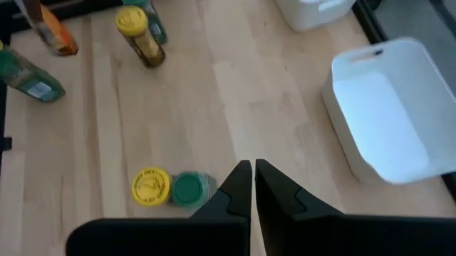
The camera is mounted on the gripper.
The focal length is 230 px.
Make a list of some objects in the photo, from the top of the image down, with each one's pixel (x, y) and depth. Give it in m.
yellow lid spice jar: [132, 22], 0.358 m
green lid spice jar: [156, 28], 0.428 m
green lid spice jar: [16, 71], 0.365 m
white plastic bin: [392, 112], 0.388 m
yellow lid spice jar: [151, 186], 0.279 m
green lid spice jar: [189, 189], 0.274 m

